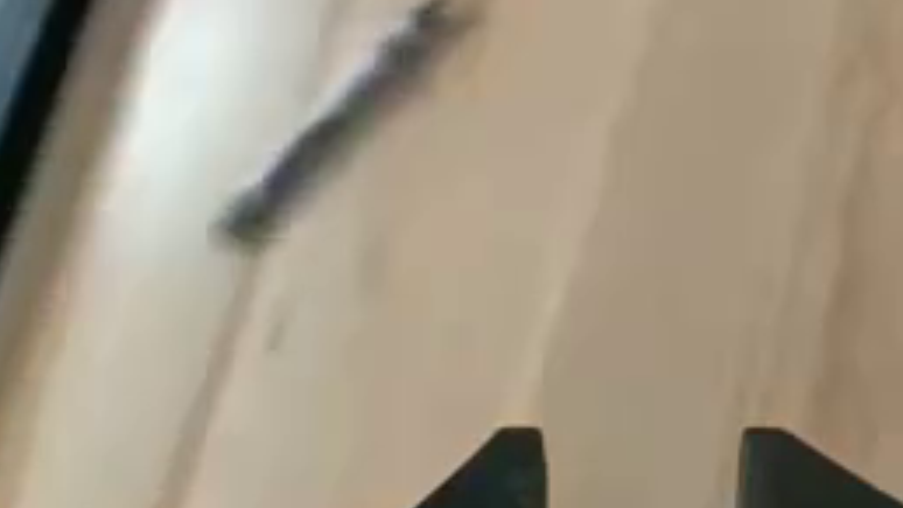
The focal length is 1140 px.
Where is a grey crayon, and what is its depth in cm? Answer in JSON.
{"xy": [439, 19], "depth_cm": 30.6}
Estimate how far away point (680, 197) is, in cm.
26.5
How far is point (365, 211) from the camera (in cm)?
29.9
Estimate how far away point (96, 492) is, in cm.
31.0
